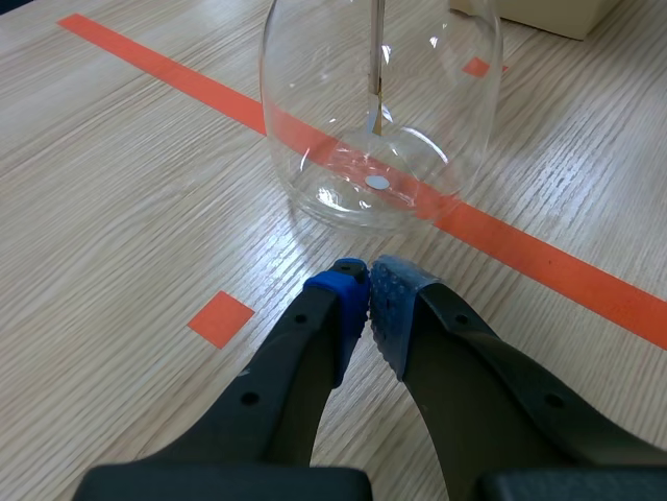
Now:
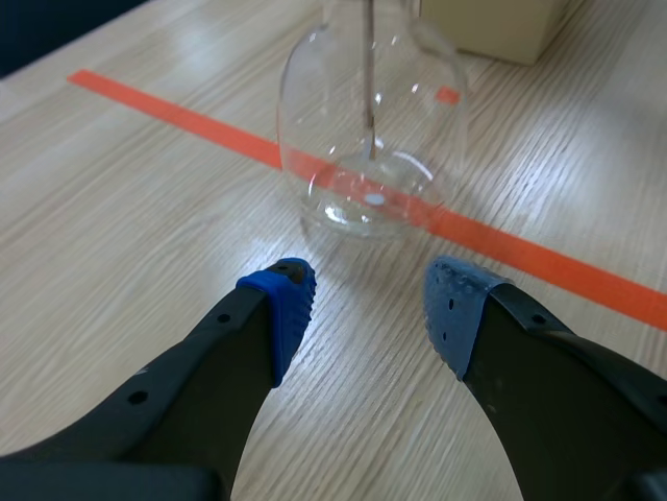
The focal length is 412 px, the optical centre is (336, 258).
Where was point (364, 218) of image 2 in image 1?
[362, 205]
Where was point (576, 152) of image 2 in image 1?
[627, 145]
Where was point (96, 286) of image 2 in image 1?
[47, 256]
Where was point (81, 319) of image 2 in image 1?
[23, 294]
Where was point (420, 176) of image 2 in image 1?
[434, 160]
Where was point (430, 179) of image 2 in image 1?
[446, 164]
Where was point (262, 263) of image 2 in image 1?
[237, 247]
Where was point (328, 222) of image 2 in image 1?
[319, 206]
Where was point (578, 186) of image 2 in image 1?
[626, 186]
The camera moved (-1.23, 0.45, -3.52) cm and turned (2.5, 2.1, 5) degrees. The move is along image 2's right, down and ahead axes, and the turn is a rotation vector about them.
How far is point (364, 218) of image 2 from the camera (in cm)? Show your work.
Same point in image 1: (362, 205)
Lens distortion: small
With the camera's turn undone = (362, 205) rotated by (-2.5, -2.1, -5) degrees = (343, 222)
Parallax in x = 343 − 364 = -21 px
Pixels from centre = 343 − 336 = 7 px
Depth = (focal length × move right − pixels from centre × move ahead) / parallax = (412 × (-1.23) − 7 × (-3.52)) / (-21) = (-506.76 − (-24.64)) / (-21) = -482.12 / (-21) = 23.0 cm
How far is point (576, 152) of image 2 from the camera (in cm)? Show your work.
Same point in image 1: (627, 145)
Lens distortion: small
With the camera's turn undone = (627, 145) rotated by (-2.5, -2.1, -5) degrees = (592, 143)
Parallax in x = 592 − 576 = 16 px
Pixels from centre = 592 − 336 = 256 px
Depth = (focal length × move right − pixels from centre × move ahead) / parallax = (412 × (-1.23) − 256 × (-3.52)) / 16 = (-506.76 − (-901.12)) / 16 = 394.36 / 16 = 24.6 cm
